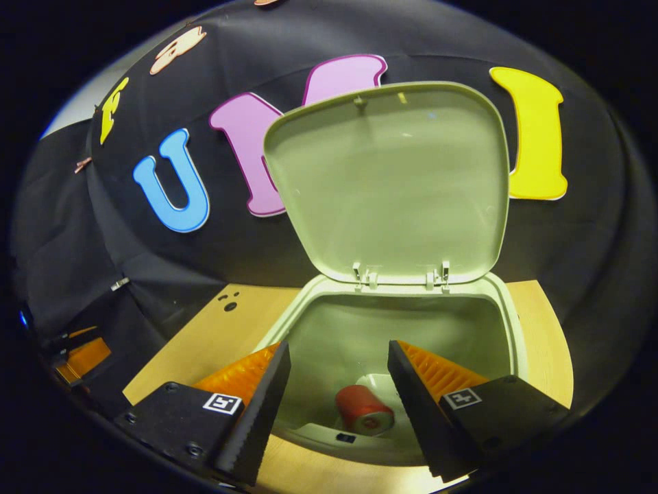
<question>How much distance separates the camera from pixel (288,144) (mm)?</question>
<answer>It's roughly 160 millimeters from the lens.</answer>
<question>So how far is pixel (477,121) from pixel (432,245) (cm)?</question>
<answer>Roughly 12.0 centimeters in a straight line.</answer>
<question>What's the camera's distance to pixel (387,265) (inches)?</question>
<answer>About 8.0 inches.</answer>
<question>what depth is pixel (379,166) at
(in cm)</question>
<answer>14.9 centimeters from the camera.</answer>
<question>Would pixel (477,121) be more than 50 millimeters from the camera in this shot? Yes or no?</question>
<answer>Yes</answer>
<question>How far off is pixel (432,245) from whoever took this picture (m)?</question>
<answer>About 0.171 meters.</answer>
